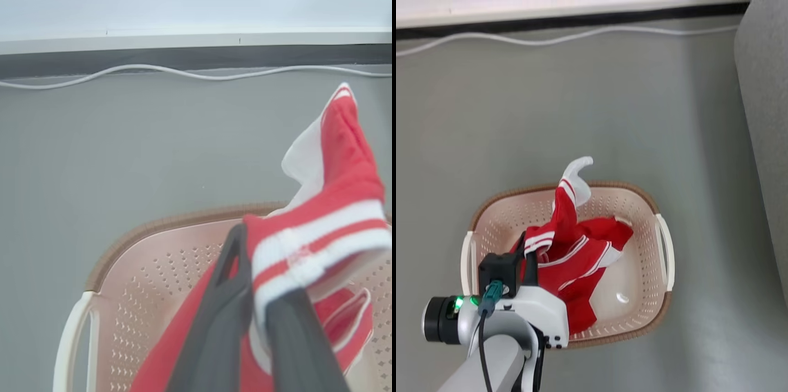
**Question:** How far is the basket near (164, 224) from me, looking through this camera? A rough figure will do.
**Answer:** 32 centimetres

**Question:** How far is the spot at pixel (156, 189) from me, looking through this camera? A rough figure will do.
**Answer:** 53 centimetres

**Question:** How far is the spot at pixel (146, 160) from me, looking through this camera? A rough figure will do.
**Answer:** 56 centimetres

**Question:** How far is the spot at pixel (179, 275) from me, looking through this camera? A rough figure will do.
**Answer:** 39 centimetres

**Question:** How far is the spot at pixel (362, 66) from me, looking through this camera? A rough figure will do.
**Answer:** 64 centimetres

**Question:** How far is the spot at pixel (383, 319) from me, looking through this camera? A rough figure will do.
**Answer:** 33 centimetres

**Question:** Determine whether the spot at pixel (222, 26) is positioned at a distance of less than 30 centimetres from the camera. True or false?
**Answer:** False

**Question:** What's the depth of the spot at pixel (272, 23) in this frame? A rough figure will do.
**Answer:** 59 centimetres

